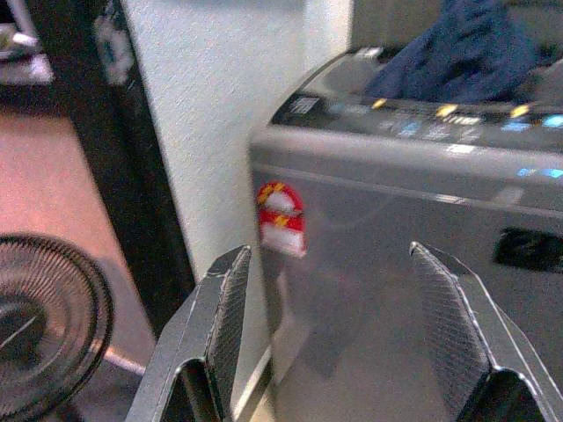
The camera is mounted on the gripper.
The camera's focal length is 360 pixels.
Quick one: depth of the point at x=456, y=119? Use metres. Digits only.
0.43
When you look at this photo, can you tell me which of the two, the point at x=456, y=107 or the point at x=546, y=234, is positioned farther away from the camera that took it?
point at x=456, y=107
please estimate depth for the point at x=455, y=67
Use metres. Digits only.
0.55
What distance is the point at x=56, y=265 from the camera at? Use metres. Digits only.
0.70
